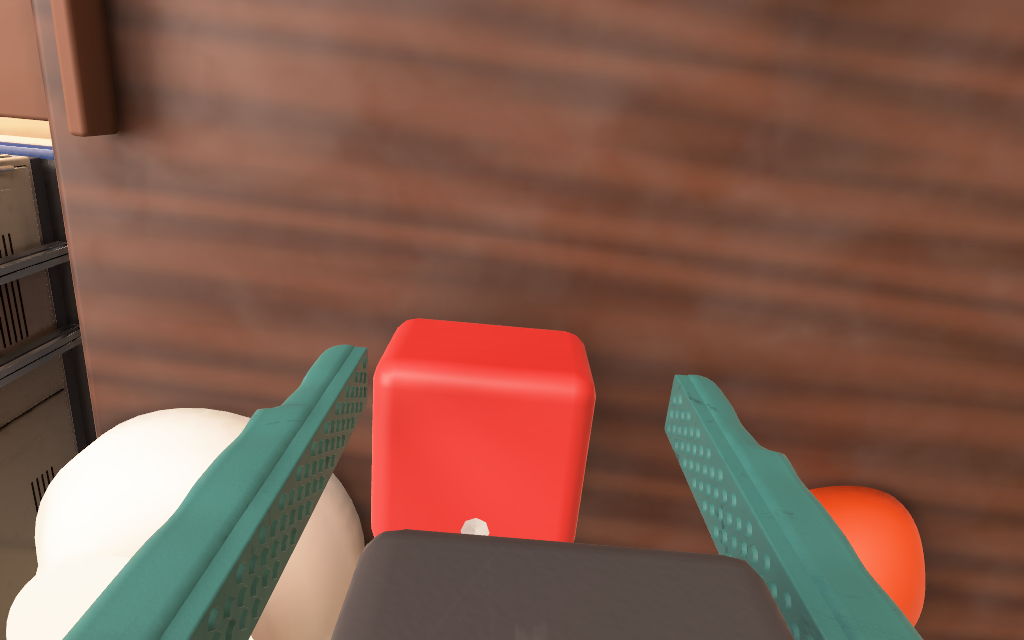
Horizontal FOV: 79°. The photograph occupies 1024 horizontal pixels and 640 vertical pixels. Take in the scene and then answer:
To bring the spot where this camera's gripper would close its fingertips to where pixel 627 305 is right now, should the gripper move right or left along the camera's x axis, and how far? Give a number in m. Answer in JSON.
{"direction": "right", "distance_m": 0.048}

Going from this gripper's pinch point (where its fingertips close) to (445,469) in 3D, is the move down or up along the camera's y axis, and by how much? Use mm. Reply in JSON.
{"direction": "down", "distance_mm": 29}

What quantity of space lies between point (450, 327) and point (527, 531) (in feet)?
0.241

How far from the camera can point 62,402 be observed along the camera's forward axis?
3.418 ft

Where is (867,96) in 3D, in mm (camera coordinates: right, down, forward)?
(137, -86, 240)

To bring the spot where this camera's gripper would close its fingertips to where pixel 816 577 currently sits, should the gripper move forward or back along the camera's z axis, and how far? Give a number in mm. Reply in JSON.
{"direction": "back", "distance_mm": 73}

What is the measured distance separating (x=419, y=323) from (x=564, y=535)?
0.286 feet

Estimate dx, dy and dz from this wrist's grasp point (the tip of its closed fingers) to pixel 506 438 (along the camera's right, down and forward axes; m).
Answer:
(-0.004, 0.018, 0.025)

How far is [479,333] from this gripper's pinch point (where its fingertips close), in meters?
0.053

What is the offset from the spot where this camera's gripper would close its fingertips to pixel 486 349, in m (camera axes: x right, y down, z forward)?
(-0.010, -0.009, 0.036)

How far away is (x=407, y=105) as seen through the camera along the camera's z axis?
9.58 inches

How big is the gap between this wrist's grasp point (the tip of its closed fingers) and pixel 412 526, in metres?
0.070

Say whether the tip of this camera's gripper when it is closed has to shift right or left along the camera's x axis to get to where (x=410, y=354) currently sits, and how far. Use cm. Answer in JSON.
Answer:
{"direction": "left", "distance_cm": 3.4}

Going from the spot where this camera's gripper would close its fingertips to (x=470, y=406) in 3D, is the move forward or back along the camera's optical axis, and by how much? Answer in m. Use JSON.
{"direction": "forward", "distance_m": 0.021}

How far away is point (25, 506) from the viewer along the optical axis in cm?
97.7

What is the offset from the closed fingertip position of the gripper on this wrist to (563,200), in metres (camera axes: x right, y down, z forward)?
(0.019, -0.067, 0.087)

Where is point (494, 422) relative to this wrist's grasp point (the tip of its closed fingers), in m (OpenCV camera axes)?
(-0.007, 0.013, 0.023)

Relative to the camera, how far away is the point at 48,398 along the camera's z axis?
3.325ft

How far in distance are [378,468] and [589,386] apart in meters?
0.072

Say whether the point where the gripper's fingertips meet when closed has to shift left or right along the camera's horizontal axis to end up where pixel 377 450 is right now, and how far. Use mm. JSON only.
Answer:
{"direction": "left", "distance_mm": 44}
